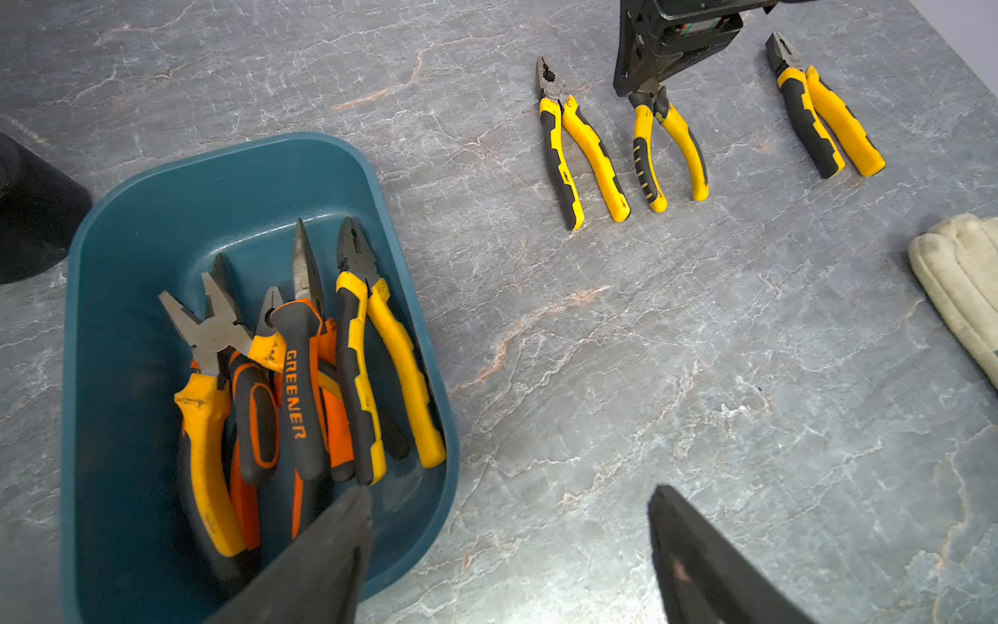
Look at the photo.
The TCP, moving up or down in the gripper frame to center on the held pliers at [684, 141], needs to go 7.2 centimeters up.
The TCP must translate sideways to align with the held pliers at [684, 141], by 15.0 centimeters to the right.
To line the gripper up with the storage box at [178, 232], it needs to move 21.8 centimeters to the left.
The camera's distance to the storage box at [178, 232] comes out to 23.4 centimeters.
